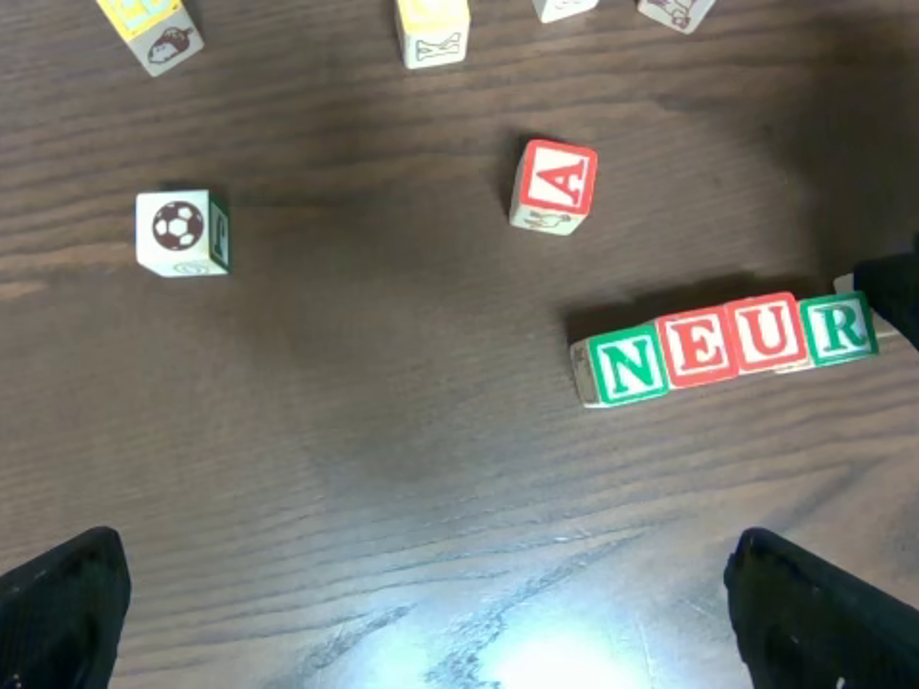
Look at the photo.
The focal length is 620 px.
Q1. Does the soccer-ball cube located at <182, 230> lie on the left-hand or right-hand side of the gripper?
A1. My answer: left.

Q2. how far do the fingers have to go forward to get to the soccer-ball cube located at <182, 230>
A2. Close to 177 millimeters.

